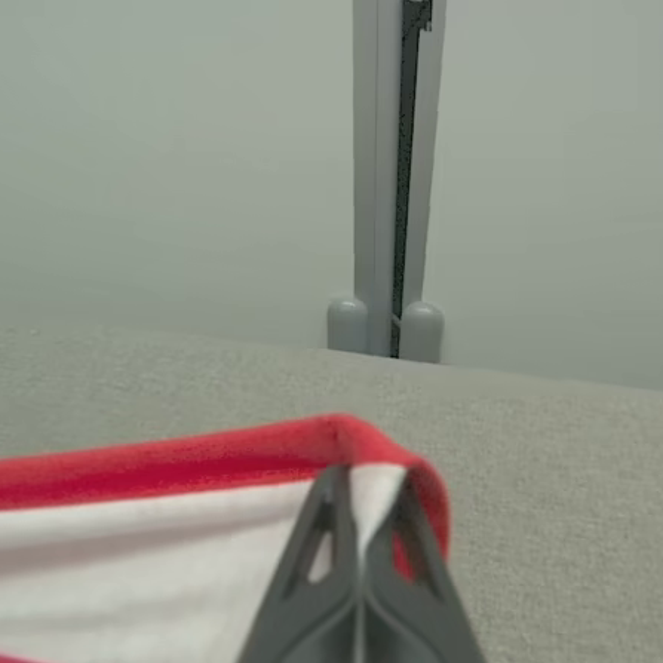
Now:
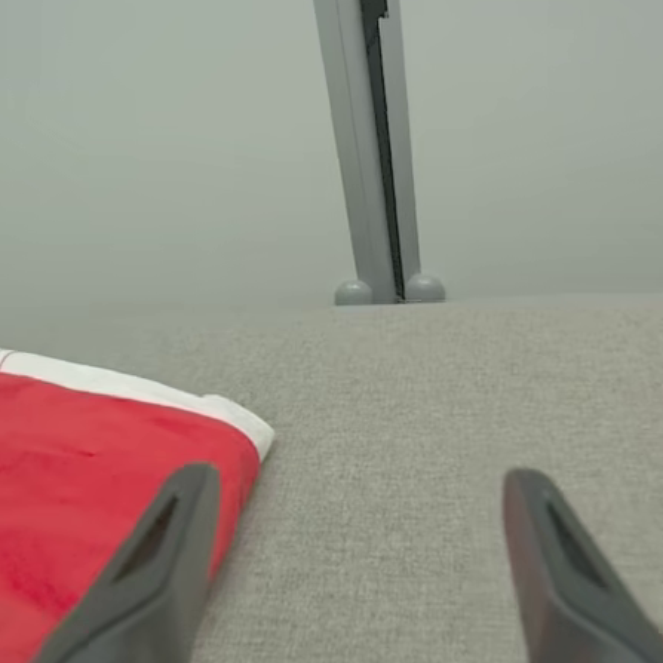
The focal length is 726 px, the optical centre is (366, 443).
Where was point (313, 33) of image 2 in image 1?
[346, 33]
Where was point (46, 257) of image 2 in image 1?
[23, 219]
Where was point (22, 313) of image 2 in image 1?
out of view
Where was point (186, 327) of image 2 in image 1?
[163, 359]
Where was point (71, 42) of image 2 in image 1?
out of view
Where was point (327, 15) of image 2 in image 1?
[366, 14]
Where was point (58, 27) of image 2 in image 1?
out of view
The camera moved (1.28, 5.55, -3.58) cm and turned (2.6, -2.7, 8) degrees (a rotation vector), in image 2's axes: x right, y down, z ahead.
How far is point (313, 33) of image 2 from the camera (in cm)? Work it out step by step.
Same point in image 1: (346, 33)
Lens distortion: small
Corrected for the turn = (346, 33) rotated by (-2.6, 2.7, -8) degrees = (327, 80)
Disparity in y = 80 - 33 = 47 px
Pixels from centre = 80 - 443 = -363 px
Depth = (focal length * move down - pixels from centre * move ahead) / disparity = (726 * 5.55 - (-363) * (-3.58)) / 47 = (4029.3 - 1299.54) / 47 = 2729.76 / 47 = 58.1 cm
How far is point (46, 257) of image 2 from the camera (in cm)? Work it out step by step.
Same point in image 1: (23, 219)
Lens distortion: small
Corrected for the turn = (23, 219) rotated by (-2.6, 2.7, -8) degrees = (43, 305)
Disparity in y = 305 - 257 = 48 px
Pixels from centre = 305 - 443 = -138 px
Depth = (focal length * move down - pixels from centre * move ahead) / disparity = (726 * 5.55 - (-138) * (-3.58)) / 48 = (4029.3 - 494.04) / 48 = 3535.26 / 48 = 73.7 cm
